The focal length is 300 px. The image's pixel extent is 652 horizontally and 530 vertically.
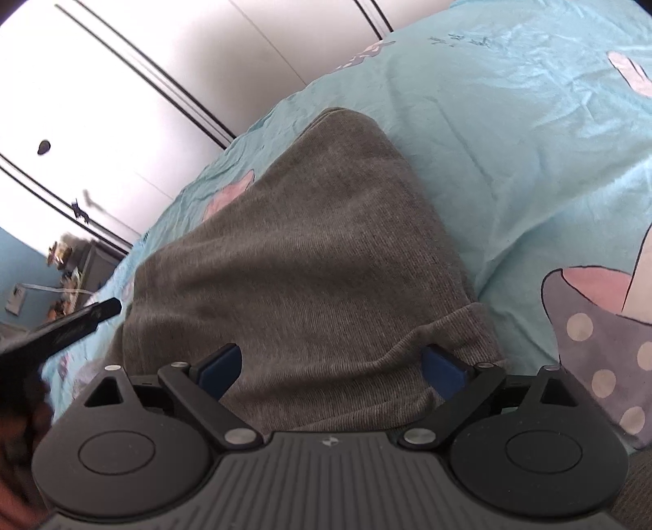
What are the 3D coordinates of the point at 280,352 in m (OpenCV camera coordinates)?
(-0.034, 0.048, 0.211)

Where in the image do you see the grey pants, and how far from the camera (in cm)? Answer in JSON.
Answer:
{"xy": [309, 260], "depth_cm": 20.6}

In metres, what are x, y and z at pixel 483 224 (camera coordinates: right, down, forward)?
(0.103, -0.039, 0.183)

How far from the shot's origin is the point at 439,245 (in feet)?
0.556

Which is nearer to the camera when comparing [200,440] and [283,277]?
[200,440]

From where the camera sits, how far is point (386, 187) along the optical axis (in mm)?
192

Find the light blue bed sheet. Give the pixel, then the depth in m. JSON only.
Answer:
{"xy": [510, 122], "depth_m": 0.199}

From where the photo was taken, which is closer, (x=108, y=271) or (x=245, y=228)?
(x=245, y=228)

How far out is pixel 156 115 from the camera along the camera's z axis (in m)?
1.119

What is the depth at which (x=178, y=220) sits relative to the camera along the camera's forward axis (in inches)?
19.65

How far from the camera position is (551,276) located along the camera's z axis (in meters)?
0.145

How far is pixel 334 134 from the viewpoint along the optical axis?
22.6 centimetres

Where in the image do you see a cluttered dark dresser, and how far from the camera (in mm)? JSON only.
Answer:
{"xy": [77, 268], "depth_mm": 1424}

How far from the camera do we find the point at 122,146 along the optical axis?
1183mm

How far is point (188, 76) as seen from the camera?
3.339 feet

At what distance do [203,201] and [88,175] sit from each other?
1426 mm

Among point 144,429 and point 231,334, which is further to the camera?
point 231,334

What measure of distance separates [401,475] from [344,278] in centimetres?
15.1

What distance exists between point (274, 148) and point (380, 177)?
265mm

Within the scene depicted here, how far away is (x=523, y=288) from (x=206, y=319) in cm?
24.2
